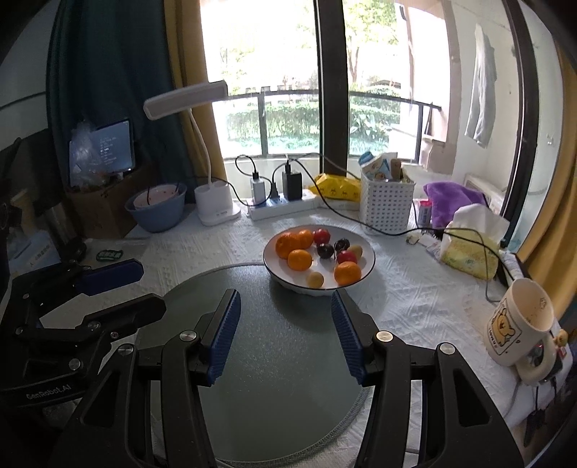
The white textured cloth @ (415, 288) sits 1 ft from the camera.
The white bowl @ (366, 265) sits 1 ft from the camera.
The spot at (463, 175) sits 5 ft from the camera.
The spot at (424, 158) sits 6 ft from the camera.
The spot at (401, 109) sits 6 ft from the camera.
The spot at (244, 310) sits 1 ft from the camera.
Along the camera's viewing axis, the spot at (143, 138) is 2 ft out.
